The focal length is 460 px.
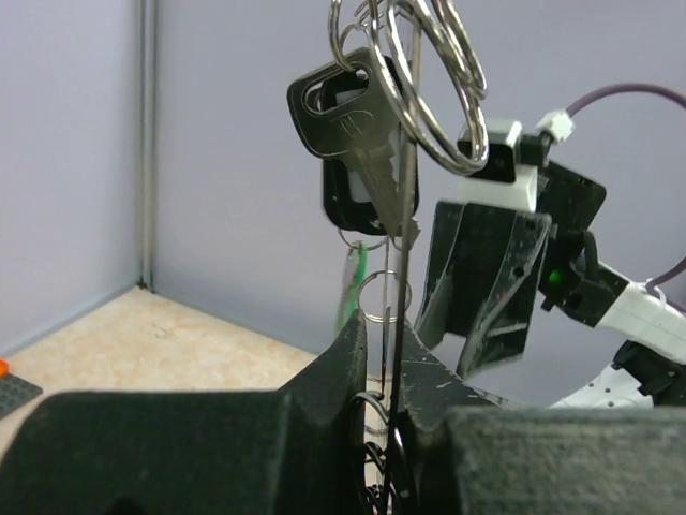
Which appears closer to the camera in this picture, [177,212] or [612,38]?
[612,38]

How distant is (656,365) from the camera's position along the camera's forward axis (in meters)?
0.53

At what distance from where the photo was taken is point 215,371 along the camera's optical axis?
0.83 m

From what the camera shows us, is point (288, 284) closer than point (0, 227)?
No

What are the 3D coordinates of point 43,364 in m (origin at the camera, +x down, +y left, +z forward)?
(0.172, 0.480, 0.777)

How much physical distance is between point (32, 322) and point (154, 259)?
0.27m

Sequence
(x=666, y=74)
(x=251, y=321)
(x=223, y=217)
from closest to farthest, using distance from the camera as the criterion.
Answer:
(x=666, y=74) → (x=223, y=217) → (x=251, y=321)

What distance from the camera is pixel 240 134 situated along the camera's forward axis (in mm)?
871

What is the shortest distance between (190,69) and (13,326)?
533mm

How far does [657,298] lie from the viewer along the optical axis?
0.46 metres

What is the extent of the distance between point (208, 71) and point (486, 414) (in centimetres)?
91.8

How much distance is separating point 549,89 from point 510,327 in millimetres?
509

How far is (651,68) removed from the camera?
612 mm

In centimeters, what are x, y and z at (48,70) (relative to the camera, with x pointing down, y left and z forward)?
(-28.1, 44.0, 72.4)

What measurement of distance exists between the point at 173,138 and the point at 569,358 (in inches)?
33.62

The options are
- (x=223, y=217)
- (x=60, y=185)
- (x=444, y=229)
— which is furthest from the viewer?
(x=223, y=217)

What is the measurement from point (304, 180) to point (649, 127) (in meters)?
0.56

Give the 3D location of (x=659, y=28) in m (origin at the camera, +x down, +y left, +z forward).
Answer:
(-0.313, -0.432, 0.593)

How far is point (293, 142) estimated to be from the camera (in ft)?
2.76

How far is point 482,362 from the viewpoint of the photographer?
29.3 centimetres

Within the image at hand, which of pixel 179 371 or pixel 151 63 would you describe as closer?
pixel 179 371

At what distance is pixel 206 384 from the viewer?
2.608 ft

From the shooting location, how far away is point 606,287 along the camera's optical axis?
401 mm
